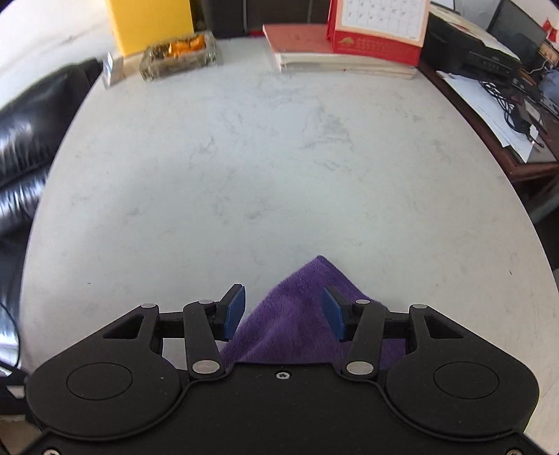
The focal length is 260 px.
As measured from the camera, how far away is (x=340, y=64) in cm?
37.2

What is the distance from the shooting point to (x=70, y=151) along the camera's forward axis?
0.286m

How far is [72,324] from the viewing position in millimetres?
178

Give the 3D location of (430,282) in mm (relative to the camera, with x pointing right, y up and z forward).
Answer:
(138, -48, 215)

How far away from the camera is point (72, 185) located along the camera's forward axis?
10.05 inches

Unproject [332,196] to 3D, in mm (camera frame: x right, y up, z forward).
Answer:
(49, 34, 255)

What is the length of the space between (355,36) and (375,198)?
0.995ft

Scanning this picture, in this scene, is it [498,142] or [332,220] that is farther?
[498,142]

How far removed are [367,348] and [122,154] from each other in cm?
33.8

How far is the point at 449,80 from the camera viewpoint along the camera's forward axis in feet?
1.446

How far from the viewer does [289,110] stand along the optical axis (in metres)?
0.321

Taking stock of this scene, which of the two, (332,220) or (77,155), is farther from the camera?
(77,155)

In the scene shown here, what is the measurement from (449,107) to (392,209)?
0.977 feet

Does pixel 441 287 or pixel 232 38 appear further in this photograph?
pixel 232 38

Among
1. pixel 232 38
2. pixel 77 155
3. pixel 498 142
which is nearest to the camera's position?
pixel 77 155

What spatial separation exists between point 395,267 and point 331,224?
0.072 meters

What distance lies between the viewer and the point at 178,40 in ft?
1.283

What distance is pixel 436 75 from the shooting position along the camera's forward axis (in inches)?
18.35

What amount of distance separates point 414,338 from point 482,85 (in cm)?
78.4

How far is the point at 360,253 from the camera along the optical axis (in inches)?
8.93

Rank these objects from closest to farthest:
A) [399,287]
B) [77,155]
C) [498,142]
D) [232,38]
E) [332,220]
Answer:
[399,287] → [332,220] → [77,155] → [498,142] → [232,38]

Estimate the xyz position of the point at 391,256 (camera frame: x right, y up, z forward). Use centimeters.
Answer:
(10.0, -2.3, 22.7)

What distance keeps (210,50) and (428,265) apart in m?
0.452
